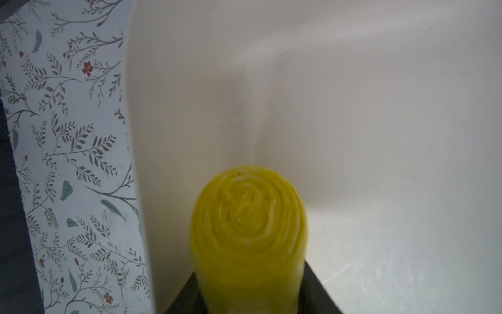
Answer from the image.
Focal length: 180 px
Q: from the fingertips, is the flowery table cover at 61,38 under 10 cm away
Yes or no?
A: No
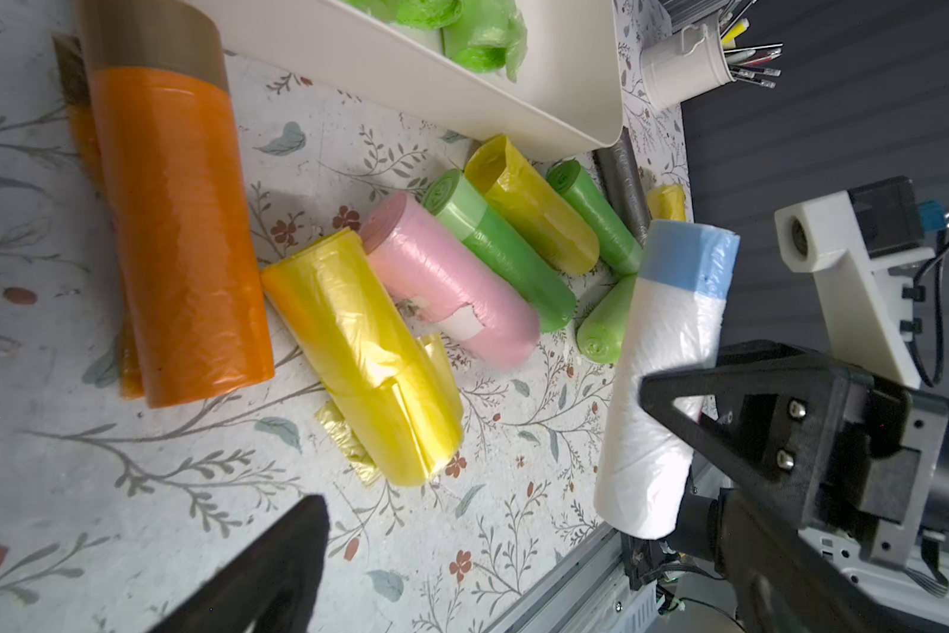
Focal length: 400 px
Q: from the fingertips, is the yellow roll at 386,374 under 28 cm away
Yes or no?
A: Yes
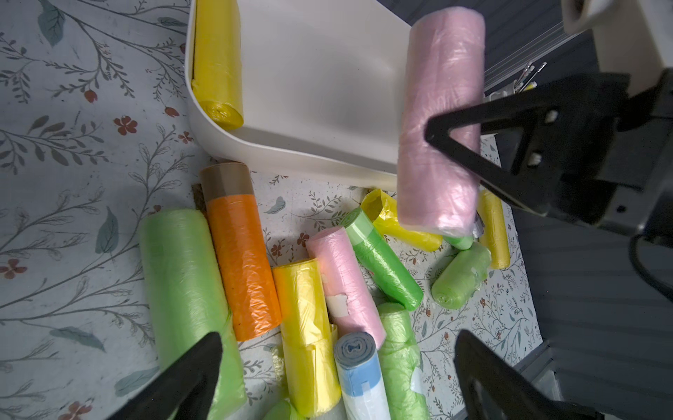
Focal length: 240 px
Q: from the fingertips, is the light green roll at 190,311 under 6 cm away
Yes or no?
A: No
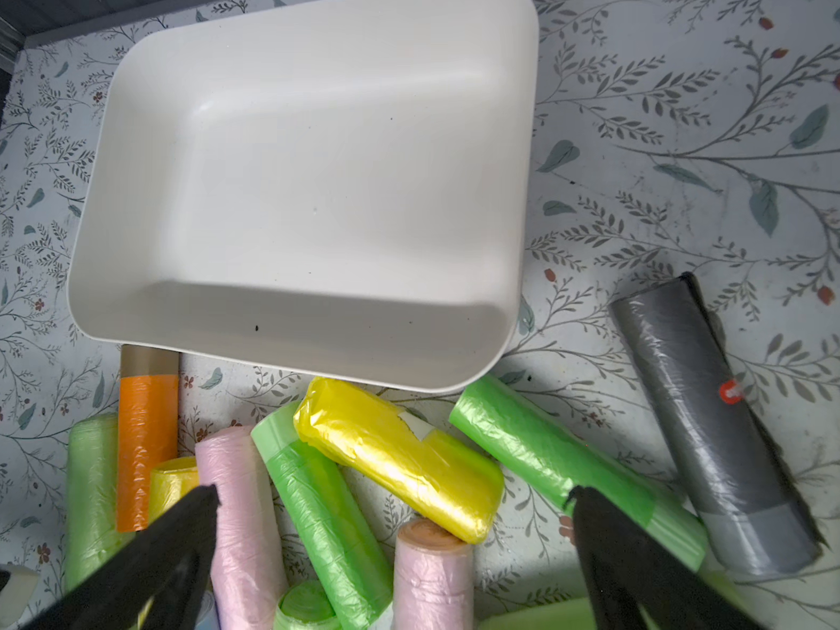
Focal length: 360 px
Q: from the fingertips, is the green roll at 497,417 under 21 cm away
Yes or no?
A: Yes
